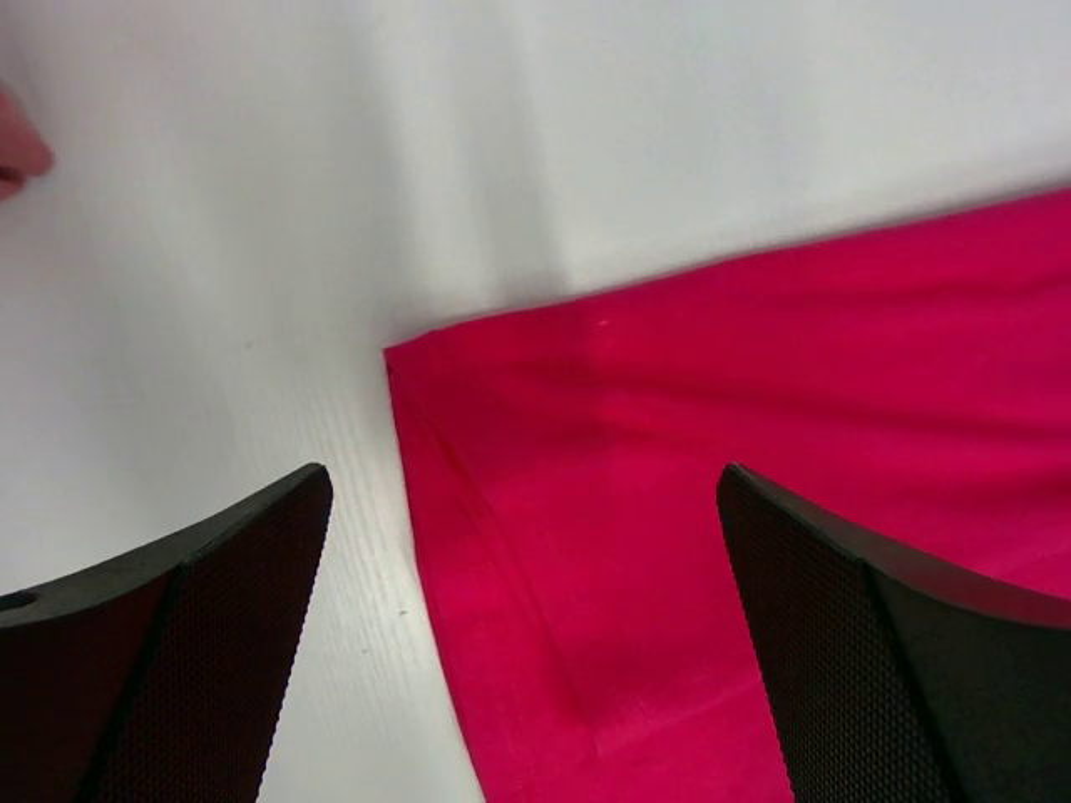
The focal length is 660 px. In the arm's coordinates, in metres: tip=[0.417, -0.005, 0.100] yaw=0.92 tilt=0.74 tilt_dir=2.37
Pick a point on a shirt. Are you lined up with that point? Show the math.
Shirt: pixel (752, 437)
Where the gripper would land if lowered straight down: (498, 424)
Error right in the picture: about 0.094 m
Error up in the picture: about -0.006 m
Picture right, in the arm's axes = (cos(yaw), sin(yaw)) = (cos(0.92), sin(0.92)) = (0.606, 0.796)
Picture up, in the arm's axes = (-sin(yaw), cos(yaw)) = (-0.796, 0.606)
Move = error right * picture right + error up * picture up = 0.094 * (0.606, 0.796) + (-0.006) * (-0.796, 0.606) = (0.062, 0.071) m
Goal = tip + move = (0.417, -0.005) + (0.062, 0.071) = (0.479, 0.066) m
Length of the move = sqrt(0.062^2 + 0.071^2) = 0.094 m
Lined up (within 0.02 m)? 0.094 >= 0.02, so no
